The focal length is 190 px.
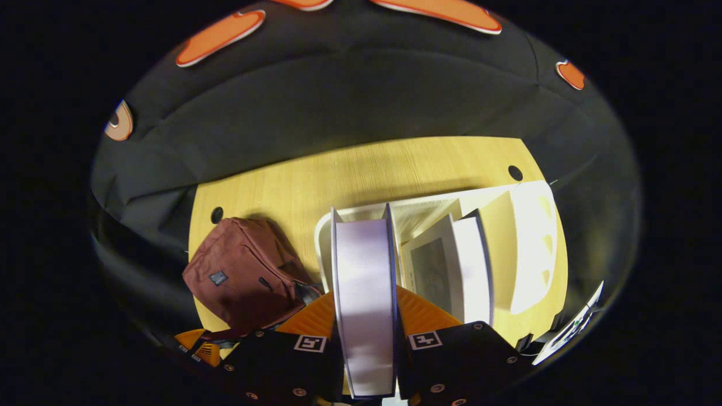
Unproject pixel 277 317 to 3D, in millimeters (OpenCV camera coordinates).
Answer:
(-155, 237, 254)

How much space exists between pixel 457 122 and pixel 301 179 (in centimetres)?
39.9

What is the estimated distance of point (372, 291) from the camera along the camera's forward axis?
10.0 cm

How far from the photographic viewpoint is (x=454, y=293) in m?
0.128

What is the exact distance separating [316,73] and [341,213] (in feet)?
0.687

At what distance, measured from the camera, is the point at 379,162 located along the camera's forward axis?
0.429 meters

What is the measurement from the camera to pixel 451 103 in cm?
26.8

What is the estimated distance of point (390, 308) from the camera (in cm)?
9.4

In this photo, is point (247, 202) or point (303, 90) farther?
point (247, 202)

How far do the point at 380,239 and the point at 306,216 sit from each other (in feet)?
1.007

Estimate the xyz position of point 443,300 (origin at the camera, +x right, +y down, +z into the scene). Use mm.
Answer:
(83, 109, 149)

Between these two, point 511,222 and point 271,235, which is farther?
point 271,235

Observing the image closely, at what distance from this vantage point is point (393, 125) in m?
0.354

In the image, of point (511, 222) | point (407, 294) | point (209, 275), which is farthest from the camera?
point (209, 275)

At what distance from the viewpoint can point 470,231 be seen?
0.442 ft

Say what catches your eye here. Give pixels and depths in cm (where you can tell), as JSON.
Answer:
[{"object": "bookshelf", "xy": [530, 239]}, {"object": "schoolbag", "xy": [237, 274], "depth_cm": 27.4}]

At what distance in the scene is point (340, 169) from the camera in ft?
1.417

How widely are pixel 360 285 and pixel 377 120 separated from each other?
32.9 centimetres
